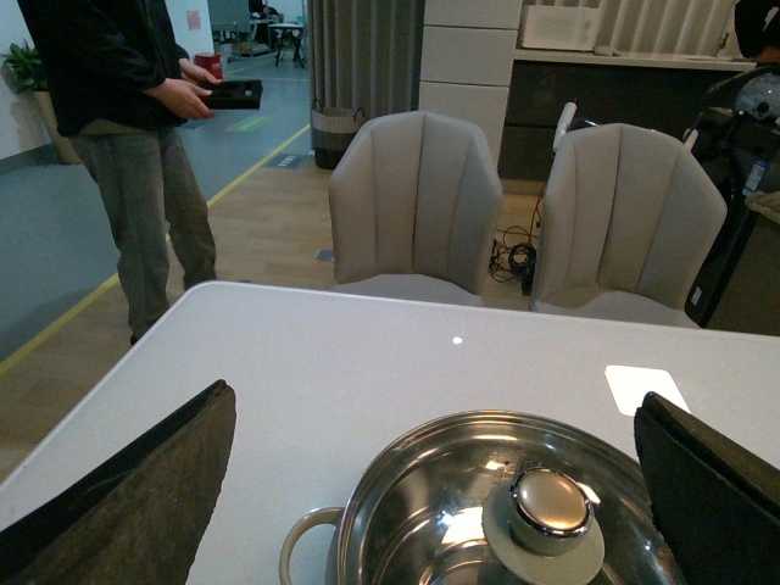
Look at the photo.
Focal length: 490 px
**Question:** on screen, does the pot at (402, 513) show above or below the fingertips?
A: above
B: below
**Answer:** B: below

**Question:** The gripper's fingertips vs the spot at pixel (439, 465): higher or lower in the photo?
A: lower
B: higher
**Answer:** B: higher

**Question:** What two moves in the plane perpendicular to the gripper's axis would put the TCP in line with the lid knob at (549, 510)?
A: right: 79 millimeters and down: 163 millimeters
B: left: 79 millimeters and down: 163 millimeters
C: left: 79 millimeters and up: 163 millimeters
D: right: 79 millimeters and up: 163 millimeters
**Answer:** A: right: 79 millimeters and down: 163 millimeters

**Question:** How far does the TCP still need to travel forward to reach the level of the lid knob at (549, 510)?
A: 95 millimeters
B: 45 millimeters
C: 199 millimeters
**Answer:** A: 95 millimeters

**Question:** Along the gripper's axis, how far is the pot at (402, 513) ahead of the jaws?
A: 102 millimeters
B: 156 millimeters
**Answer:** B: 156 millimeters

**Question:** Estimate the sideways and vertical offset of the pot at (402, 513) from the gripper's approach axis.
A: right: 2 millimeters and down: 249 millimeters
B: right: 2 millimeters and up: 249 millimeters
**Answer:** A: right: 2 millimeters and down: 249 millimeters

